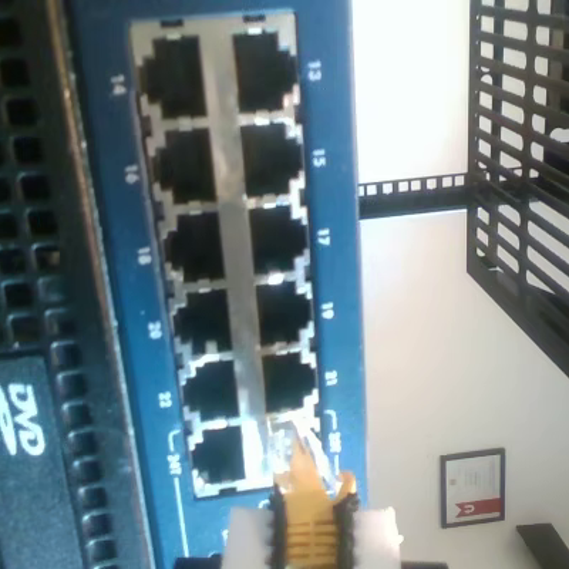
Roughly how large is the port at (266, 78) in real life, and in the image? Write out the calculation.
Real size: about 1.2 cm
Edge pixels: (263, 33), (269, 111)
Size in the image = sqrt((269 - 263)^2 + (111 - 33)^2) = 78 px
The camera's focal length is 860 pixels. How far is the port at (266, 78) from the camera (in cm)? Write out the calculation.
Depth = focal length * real size / size in the image = 860 * 1.2 / 78 = 13.2 cm
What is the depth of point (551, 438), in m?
4.797
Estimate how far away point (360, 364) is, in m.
0.165
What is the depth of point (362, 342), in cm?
16.3
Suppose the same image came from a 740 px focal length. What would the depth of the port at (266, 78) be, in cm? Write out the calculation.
Depth = focal length * real size / size in the image = 740 * 1.2 / 78 = 11.4 cm
